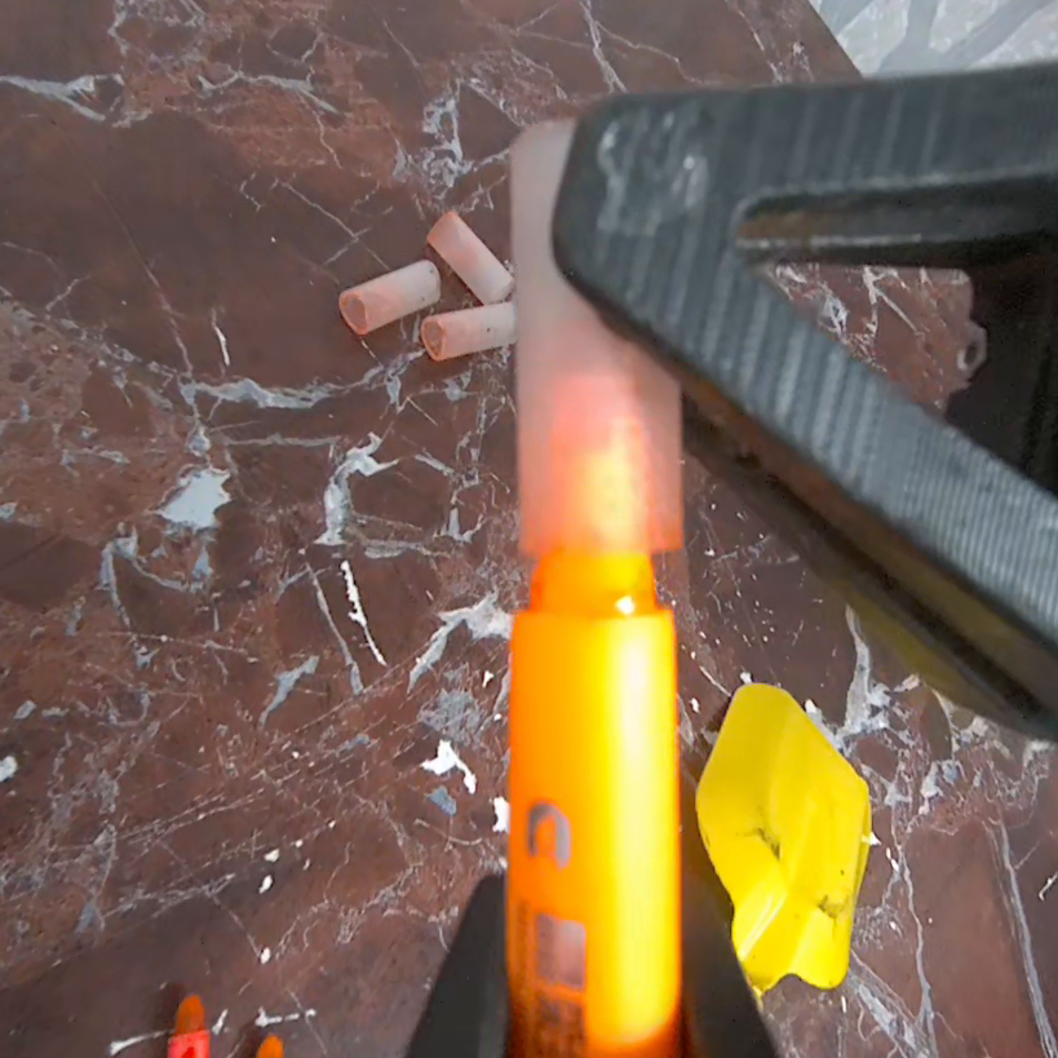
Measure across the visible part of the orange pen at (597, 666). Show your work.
Actual size ≈ 1.3 cm
Opposite edges: (512, 665), (676, 667)
Size in pixels = √((676 − 512)² + (667 − 665)²) = 164 px
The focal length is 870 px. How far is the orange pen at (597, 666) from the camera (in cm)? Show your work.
Distance = focal length × actual size / size in pixels = 870 × 1.3 / 164 = 6.9 cm
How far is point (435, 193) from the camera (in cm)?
36.4
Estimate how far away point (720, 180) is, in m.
0.072
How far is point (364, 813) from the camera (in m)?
0.235
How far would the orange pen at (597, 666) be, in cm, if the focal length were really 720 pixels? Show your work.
Distance = focal length × actual size / size in pixels = 720 × 1.3 / 164 = 5.7 cm
